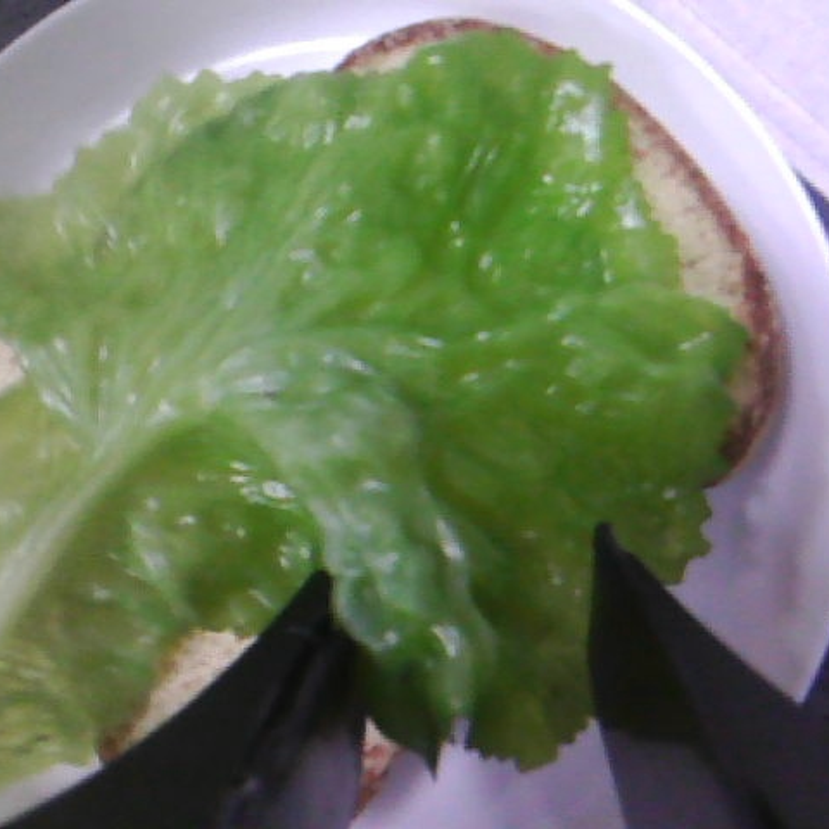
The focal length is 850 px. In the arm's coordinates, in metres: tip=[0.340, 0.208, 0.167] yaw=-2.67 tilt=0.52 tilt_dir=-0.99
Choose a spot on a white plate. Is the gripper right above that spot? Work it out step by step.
White plate: pixel (784, 527)
Spot straight below the gripper: (481, 628)
Error right in the image ≈ 0.051 m
Error up in the image ≈ 0.012 m
Image right, in the arm's axes = (cos(yaw), sin(yaw)) = (cos(-2.67), sin(-2.67)) = (-0.891, -0.454)
Image up, in the arm's axes = (-sin(yaw), cos(yaw)) = (0.454, -0.891)
Move = error right × image right + error up × image up = 0.051 × (-0.891, -0.454) + 0.012 × (0.454, -0.891) = (-0.040, -0.034) m
Goal = tip + move = (0.340, 0.208) + (-0.040, -0.034) = (0.300, 0.174) m
Distance to move = √((-0.040)² + (-0.034)²) = 0.052 m
Lined up (within 0.02 m)? 0.052 ≥ 0.02, so no
